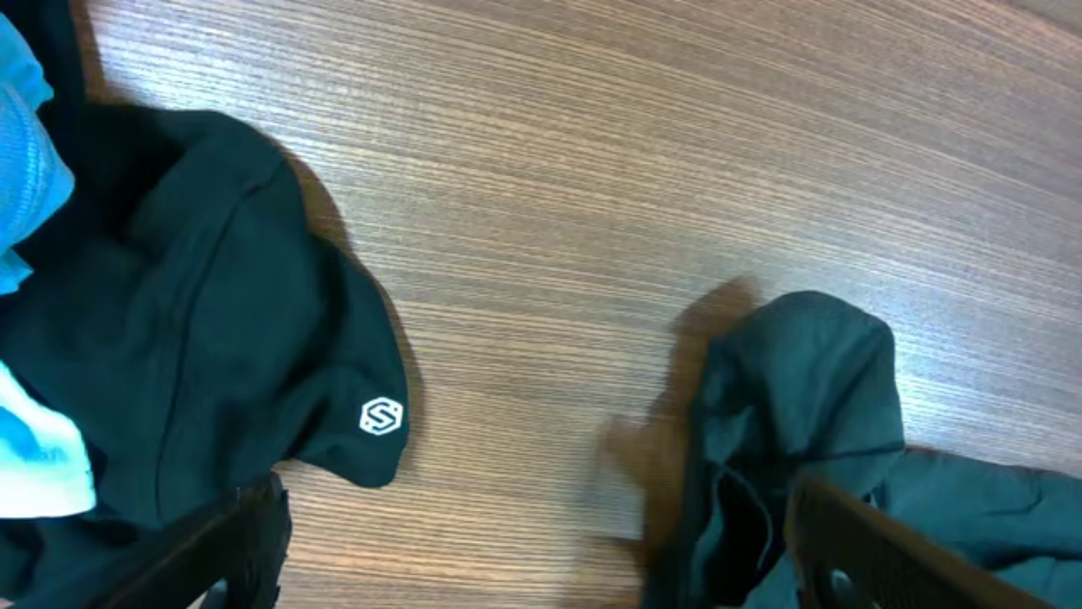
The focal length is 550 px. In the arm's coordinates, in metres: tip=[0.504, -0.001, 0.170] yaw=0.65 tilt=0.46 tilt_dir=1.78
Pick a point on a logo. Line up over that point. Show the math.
Logo: at (381, 413)
Spot straight below the gripper: (463, 359)
Offset right in the image ≈ -0.038 m
Offset up in the image ≈ -0.020 m
Image right, in the arm's axes = (cos(yaw), sin(yaw)) = (cos(0.65), sin(0.65)) = (0.796, 0.605)
Image up, in the arm's axes = (-sin(yaw), cos(yaw)) = (-0.605, 0.796)
Move = offset right · image right + offset up · image up = -0.038 · (0.796, 0.605) + (-0.020) · (-0.605, 0.796) = (-0.018, -0.039) m
Target = tip + move = (0.504, -0.001) + (-0.018, -0.039) = (0.486, -0.040) m
Length of the move = √((-0.018)² + (-0.039)²) = 0.043 m
Already lined up (within 0.02 m)? 0.043 ≥ 0.02, so no
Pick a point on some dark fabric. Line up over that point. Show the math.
Dark fabric: at (795, 408)
Spot straight below the gripper: (463, 359)
Offset right in the image ≈ 0.154 m
Offset up in the image ≈ -0.020 m
Image right, in the arm's axes = (cos(yaw), sin(yaw)) = (cos(0.65), sin(0.65)) = (0.796, 0.605)
Image up, in the arm's axes = (-sin(yaw), cos(yaw)) = (-0.605, 0.796)
Move = offset right · image right + offset up · image up = 0.154 · (0.796, 0.605) + (-0.020) · (-0.605, 0.796) = (0.135, 0.077) m
Target = tip + move = (0.504, -0.001) + (0.135, 0.077) = (0.639, 0.076) m
Length of the move = √(0.135² + 0.077²) = 0.155 m
Already lined up (within 0.02 m)? 0.155 ≥ 0.02, so no
